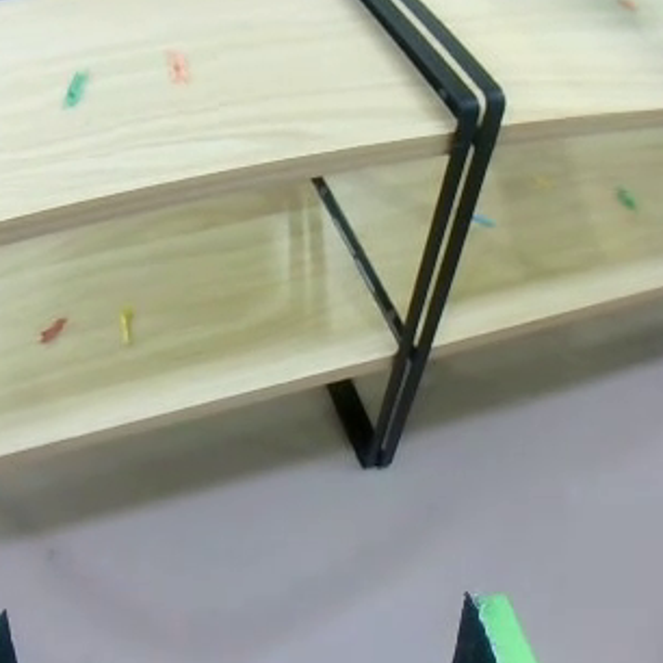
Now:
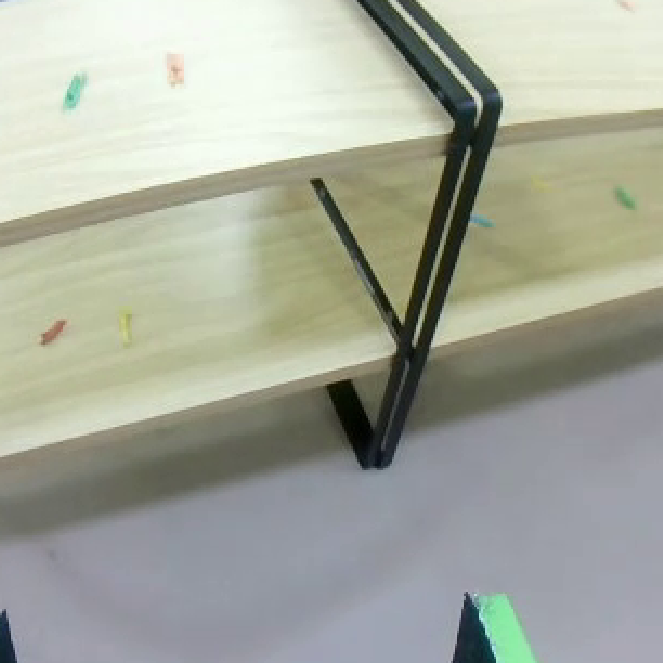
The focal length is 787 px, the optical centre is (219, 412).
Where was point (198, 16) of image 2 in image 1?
[199, 13]
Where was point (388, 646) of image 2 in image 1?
[389, 646]
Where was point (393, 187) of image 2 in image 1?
[395, 186]
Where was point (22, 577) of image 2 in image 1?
[21, 576]
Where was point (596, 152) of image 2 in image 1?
[598, 152]
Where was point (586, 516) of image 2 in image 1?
[586, 516]
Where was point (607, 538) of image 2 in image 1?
[608, 538]
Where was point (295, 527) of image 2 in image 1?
[295, 527]
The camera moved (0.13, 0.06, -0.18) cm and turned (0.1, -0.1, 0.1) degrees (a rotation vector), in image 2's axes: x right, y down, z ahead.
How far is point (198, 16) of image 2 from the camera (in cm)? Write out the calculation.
Match in image 1: (199, 13)
Lens distortion: too large to triangulate
Depth ≈ 39.6 cm
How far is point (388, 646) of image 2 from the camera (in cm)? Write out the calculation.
Match in image 1: (389, 646)
Lens distortion: too large to triangulate
Depth ≈ 55.6 cm
